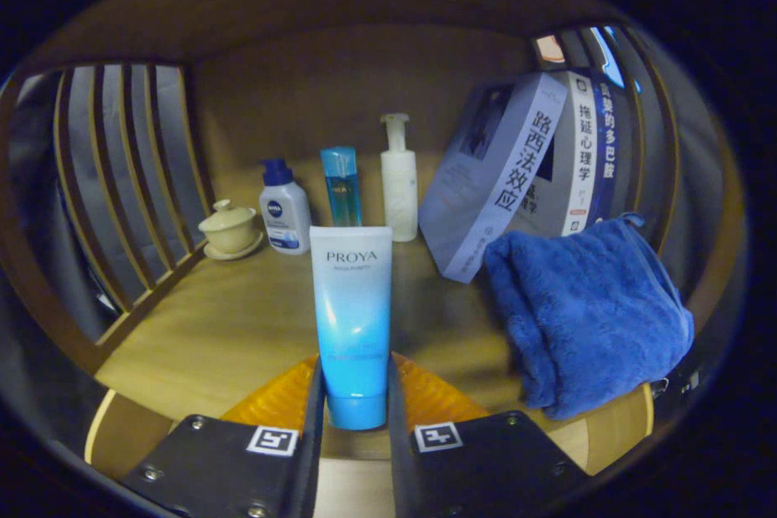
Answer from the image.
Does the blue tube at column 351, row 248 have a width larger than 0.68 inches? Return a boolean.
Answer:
True
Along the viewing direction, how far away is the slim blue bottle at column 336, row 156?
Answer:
In camera coordinates, the slim blue bottle at column 336, row 156 has a depth of 11.6 inches.
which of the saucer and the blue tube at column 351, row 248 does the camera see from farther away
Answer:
Between the saucer and the blue tube at column 351, row 248, the greater distance from the camera belongs to the saucer.
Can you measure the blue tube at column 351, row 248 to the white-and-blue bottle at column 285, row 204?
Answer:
The blue tube at column 351, row 248 and the white-and-blue bottle at column 285, row 204 sit about 9.1 inches from each other.
